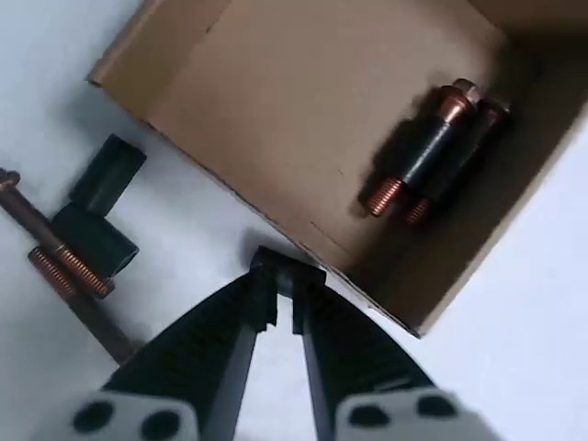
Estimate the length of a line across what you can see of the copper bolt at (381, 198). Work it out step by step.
Physical size ~ 2.0 cm
Opposite edges: (369, 211), (399, 180)
Size in pixels = sqrt((399 - 369)**2 + (211 - 180)**2) = 43 px
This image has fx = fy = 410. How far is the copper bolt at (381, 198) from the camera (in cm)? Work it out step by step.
Distance from the camera = focal length * physical size / size in pixels = 410 * 2.0 / 43 = 19.1 cm
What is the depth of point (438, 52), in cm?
20.3
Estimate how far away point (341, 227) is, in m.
0.199
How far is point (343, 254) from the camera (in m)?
0.199
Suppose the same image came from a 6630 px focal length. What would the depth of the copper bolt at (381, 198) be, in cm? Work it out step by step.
Distance from the camera = focal length * physical size / size in pixels = 6630 * 2.0 / 43 = 308.4 cm
